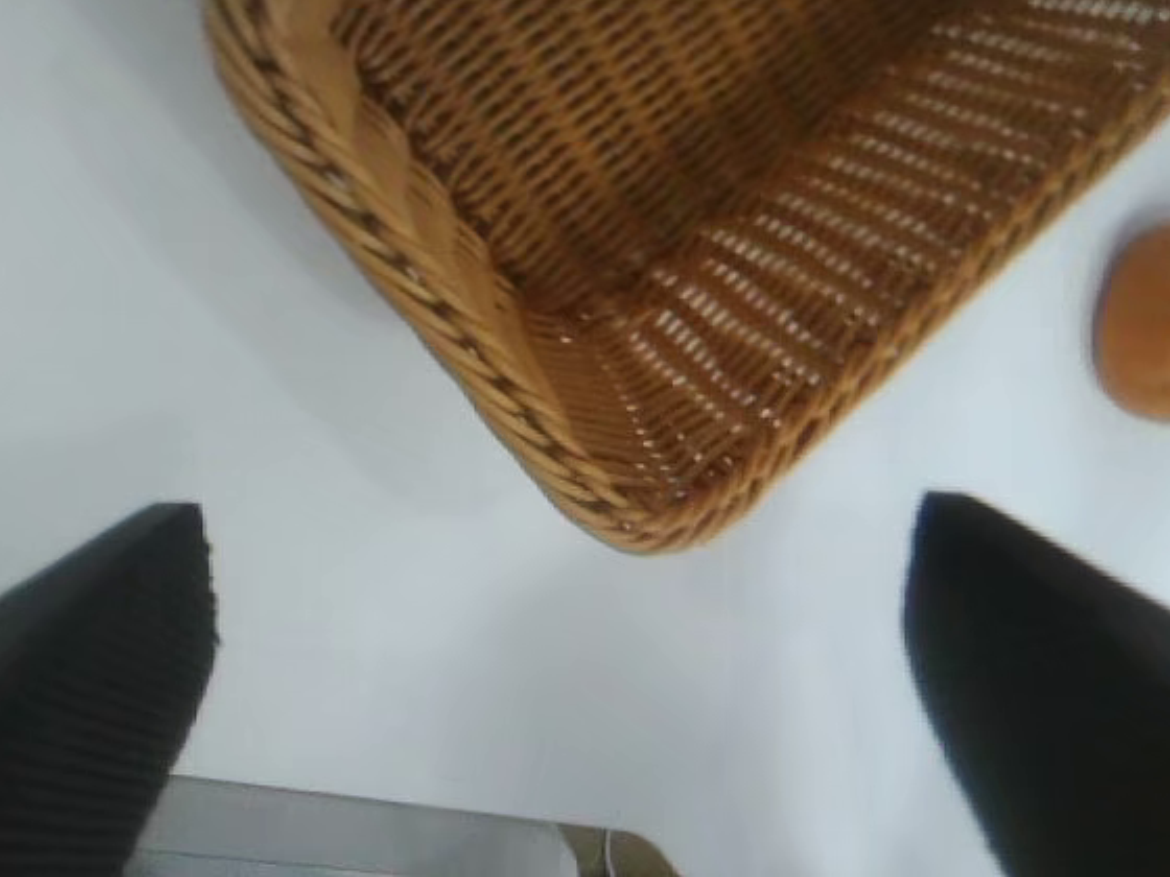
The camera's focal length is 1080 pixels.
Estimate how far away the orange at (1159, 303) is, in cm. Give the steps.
True size ≈ 9.6 cm
Edges: (1159, 216), (1159, 420)
Size in the image = 420 - 216 = 204 px
Depth = focal length * true size / size in the image = 1080 * 9.6 / 204 = 50.8 cm
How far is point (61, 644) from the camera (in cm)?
9.0
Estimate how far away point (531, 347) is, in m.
0.329
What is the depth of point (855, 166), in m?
0.361
